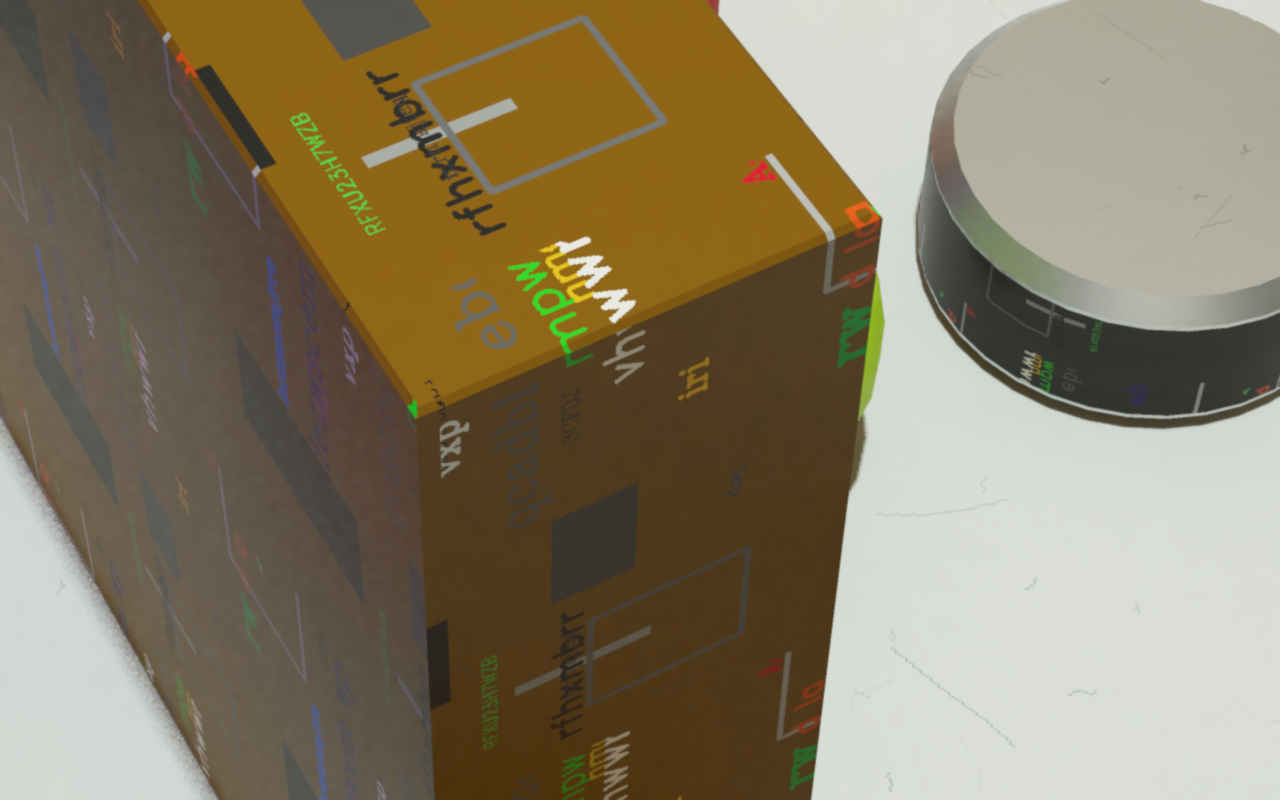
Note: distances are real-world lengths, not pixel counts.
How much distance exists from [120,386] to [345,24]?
0.123 m

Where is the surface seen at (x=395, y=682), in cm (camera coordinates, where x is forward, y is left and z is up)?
(42.0, 3.1, -3.6)

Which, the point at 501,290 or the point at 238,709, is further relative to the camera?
the point at 238,709

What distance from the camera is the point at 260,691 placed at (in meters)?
0.501

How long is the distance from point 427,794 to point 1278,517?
0.778ft

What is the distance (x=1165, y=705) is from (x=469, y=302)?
9.90 inches

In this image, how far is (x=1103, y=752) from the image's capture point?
0.582 meters

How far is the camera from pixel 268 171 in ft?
1.259

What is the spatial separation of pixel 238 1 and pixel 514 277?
5.5 centimetres

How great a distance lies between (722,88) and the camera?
15.50 inches

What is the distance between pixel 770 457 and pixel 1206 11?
0.268 m

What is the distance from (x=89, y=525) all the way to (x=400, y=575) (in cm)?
19.5

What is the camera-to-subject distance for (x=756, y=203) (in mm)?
383

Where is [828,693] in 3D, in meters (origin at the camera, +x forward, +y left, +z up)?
(0.588, -0.033, -0.052)

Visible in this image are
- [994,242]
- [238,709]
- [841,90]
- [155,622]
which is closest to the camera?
[238,709]

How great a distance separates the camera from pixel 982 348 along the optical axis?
2.063 feet

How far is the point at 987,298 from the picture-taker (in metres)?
0.618

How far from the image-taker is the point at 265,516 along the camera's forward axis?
0.450 meters

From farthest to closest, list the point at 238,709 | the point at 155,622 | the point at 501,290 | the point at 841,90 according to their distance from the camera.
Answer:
the point at 841,90 > the point at 155,622 > the point at 238,709 > the point at 501,290

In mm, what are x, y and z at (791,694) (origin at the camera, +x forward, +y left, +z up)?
(457, -21, -41)

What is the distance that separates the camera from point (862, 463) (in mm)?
619

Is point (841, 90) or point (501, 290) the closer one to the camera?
point (501, 290)

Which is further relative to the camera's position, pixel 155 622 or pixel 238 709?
pixel 155 622
